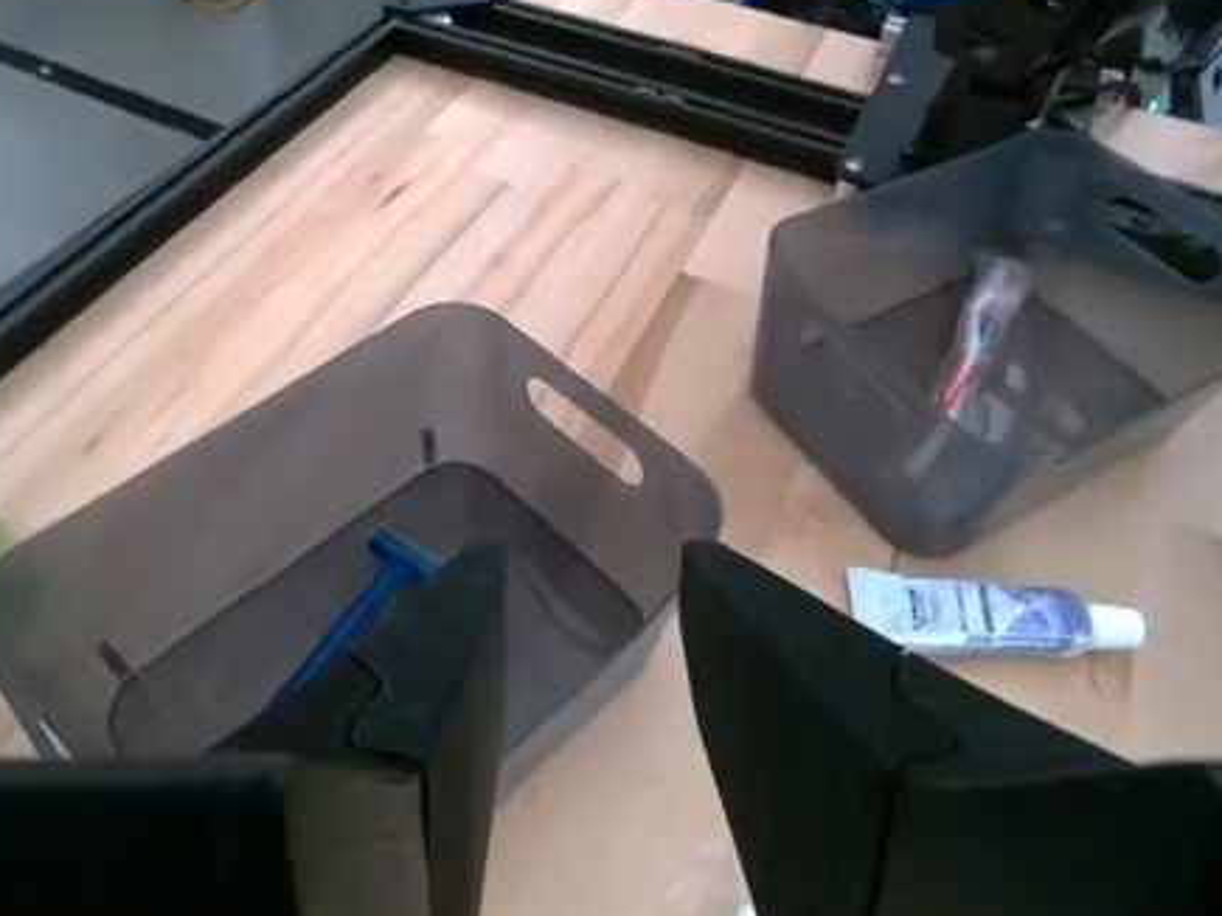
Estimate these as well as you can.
[INFO] width (the white tube): 25 mm
[INFO] physical length of the white tube: 104 mm
[INFO] the white cap at <1116, 622> depth: 329 mm
